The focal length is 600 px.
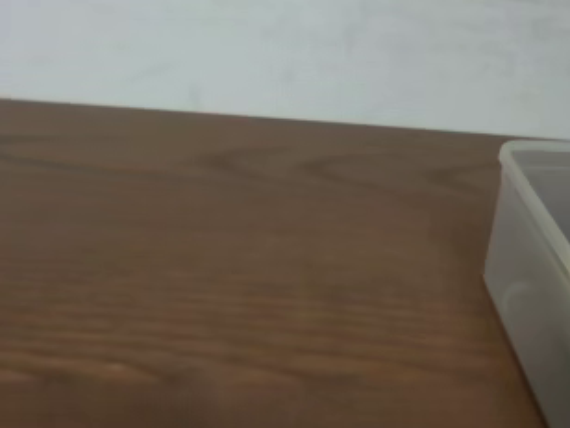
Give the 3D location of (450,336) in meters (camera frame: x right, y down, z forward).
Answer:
(0.102, 0.075, 0.356)

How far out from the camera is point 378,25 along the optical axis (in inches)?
22.03

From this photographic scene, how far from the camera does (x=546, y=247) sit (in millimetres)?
281

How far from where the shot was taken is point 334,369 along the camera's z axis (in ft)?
1.08

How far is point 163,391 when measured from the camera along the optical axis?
313 mm

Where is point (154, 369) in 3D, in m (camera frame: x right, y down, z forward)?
(-0.068, 0.083, 0.326)

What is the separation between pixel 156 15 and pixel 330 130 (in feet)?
0.61

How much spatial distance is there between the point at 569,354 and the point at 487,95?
38.3 cm

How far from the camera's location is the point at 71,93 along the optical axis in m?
0.60

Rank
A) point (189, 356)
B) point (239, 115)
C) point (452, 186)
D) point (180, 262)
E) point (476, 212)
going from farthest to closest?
point (239, 115) → point (452, 186) → point (476, 212) → point (180, 262) → point (189, 356)

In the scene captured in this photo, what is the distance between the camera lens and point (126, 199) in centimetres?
47.0

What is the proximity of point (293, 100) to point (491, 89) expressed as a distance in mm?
198

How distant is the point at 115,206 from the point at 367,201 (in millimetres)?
191

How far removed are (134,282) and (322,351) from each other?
0.420ft

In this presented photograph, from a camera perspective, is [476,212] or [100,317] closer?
[100,317]

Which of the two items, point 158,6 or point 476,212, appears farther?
point 158,6

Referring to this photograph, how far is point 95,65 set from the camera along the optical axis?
58.5 cm

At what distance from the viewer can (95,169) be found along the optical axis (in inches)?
19.89

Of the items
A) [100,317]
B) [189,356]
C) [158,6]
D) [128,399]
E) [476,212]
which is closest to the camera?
[128,399]

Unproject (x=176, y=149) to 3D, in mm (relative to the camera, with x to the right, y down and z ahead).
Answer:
(-91, -55, 543)

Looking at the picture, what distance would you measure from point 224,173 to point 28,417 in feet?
0.86

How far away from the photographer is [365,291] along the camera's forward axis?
0.39 meters

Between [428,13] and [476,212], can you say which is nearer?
[476,212]
